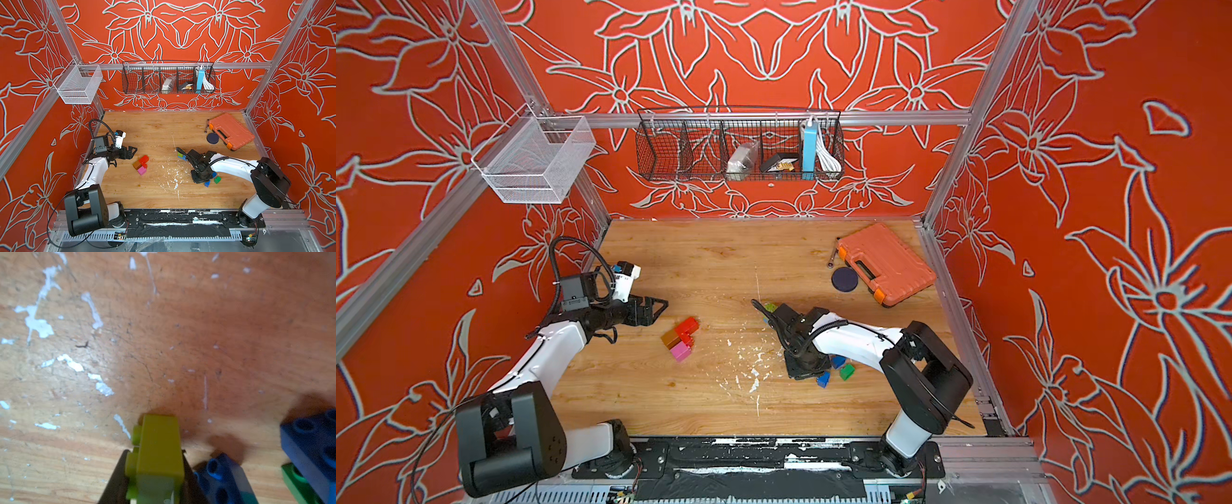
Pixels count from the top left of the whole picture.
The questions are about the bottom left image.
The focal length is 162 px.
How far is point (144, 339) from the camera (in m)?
0.077
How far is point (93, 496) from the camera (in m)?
0.126
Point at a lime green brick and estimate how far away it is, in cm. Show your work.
Pixel: (158, 462)
Edges: (125, 463), (183, 463)
Size in the image = 183 − 125 = 58 px
Physical size ≈ 2.7 cm
Distance from the camera = focal length × physical size ÷ size in the image = 162 × 2.7 ÷ 58 = 7.5 cm
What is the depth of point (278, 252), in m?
0.064
